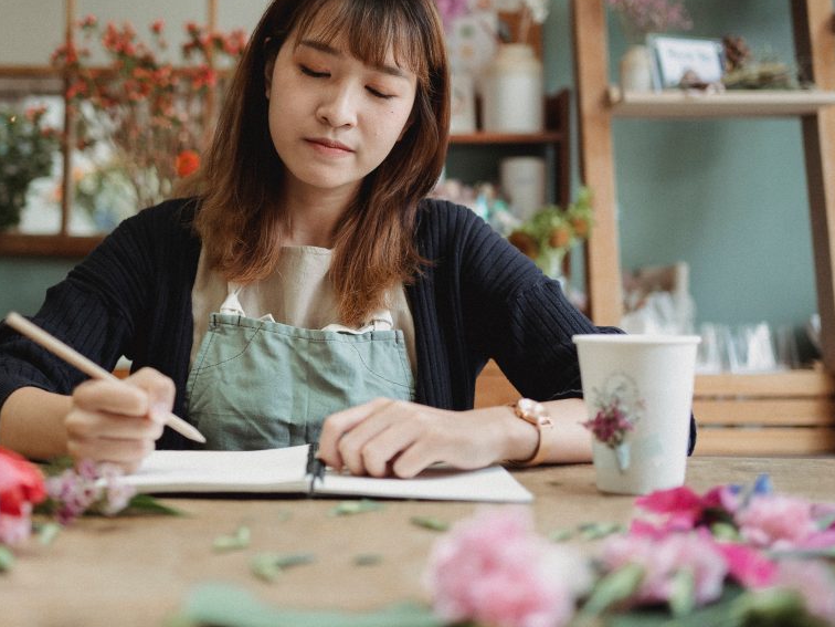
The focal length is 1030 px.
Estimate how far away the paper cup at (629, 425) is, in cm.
88.1
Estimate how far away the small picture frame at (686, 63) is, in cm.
270.5
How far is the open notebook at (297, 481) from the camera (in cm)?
89.8
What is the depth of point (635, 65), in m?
2.703
